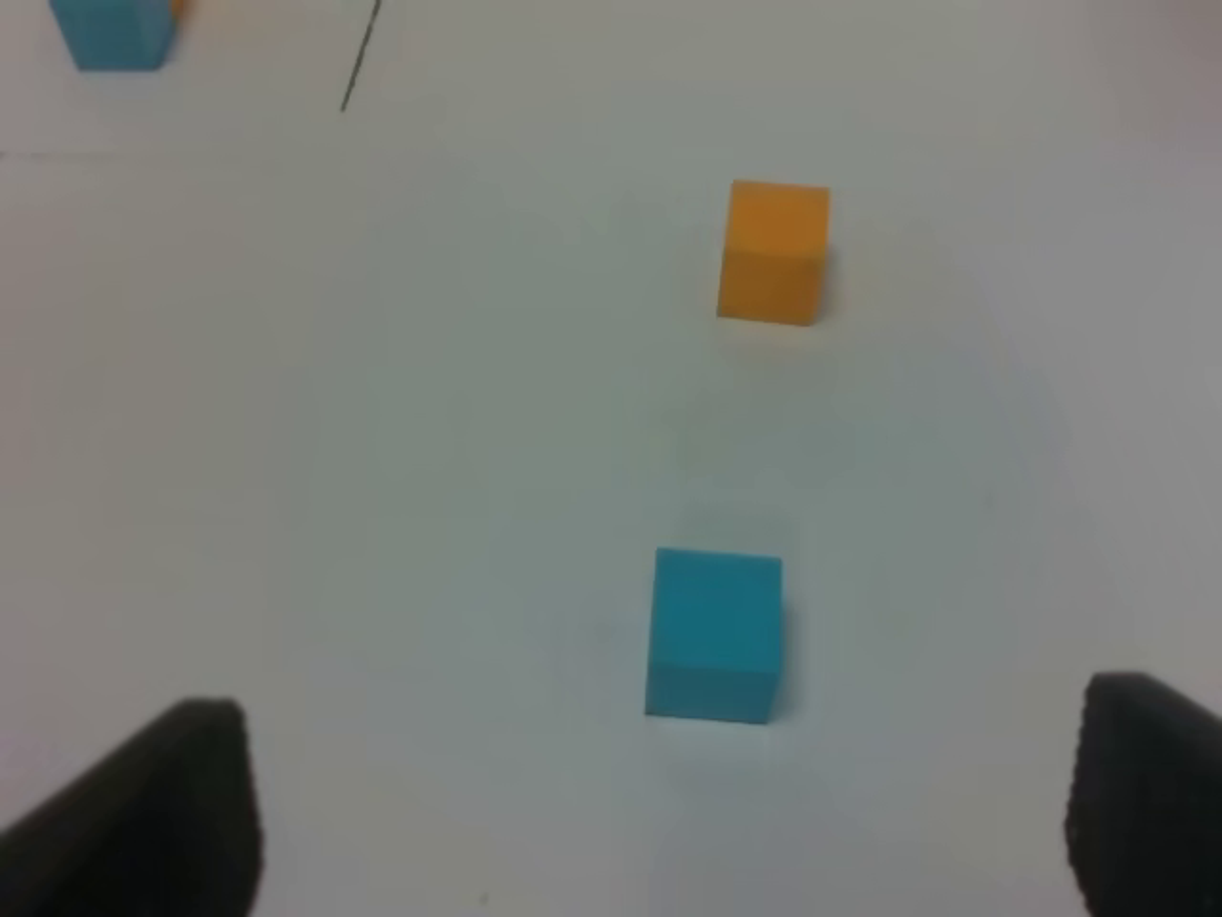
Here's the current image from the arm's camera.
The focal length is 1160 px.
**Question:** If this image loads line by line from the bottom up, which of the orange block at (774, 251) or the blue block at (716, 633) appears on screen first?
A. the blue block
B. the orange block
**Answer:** A

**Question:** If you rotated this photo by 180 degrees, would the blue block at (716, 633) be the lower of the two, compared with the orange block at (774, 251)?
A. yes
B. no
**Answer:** B

